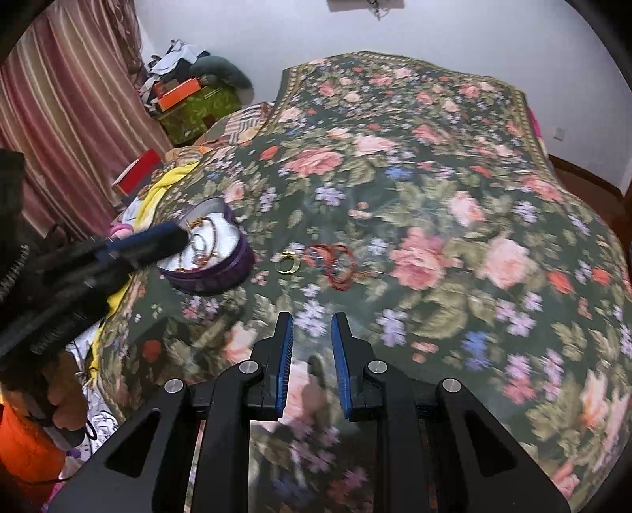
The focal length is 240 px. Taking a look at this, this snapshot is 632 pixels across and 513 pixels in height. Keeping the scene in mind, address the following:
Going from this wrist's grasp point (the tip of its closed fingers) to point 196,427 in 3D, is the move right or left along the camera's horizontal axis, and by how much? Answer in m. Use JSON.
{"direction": "left", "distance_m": 0.037}

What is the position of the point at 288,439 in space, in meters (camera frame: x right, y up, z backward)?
(-0.013, -0.116, -0.128)

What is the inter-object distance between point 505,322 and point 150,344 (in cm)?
28.6

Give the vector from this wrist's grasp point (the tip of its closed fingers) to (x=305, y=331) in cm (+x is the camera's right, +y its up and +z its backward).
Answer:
(-0.3, -1.6, -4.8)

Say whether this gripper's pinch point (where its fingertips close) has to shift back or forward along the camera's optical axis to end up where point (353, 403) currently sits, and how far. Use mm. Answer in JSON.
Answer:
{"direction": "back", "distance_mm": 62}

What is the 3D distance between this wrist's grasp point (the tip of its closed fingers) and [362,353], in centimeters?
4.5

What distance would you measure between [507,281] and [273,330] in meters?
0.174

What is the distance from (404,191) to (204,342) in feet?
0.735

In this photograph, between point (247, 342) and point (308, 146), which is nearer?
point (247, 342)

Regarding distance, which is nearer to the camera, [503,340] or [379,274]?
[503,340]

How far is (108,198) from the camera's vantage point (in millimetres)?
1256

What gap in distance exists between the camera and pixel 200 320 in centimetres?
20.5

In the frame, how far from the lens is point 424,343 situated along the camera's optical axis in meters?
0.135

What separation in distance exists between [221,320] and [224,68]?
1708mm

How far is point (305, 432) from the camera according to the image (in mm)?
130

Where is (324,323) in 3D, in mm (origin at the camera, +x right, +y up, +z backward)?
(12, -47, -178)

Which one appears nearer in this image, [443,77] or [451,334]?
[451,334]

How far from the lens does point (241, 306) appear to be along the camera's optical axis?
0.204m

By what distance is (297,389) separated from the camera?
0.153 meters

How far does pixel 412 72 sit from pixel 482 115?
0.244 m

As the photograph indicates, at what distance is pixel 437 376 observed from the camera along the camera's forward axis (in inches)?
4.39

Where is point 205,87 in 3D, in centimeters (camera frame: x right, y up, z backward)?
(-67.7, 114.4, -119.9)

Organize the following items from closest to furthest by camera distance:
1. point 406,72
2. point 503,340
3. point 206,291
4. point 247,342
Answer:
1. point 503,340
2. point 247,342
3. point 206,291
4. point 406,72

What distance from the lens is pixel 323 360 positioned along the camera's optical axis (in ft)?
0.532

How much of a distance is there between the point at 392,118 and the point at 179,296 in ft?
1.364

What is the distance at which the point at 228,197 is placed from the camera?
0.296 meters

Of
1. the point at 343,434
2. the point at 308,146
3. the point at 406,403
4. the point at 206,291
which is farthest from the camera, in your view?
the point at 308,146
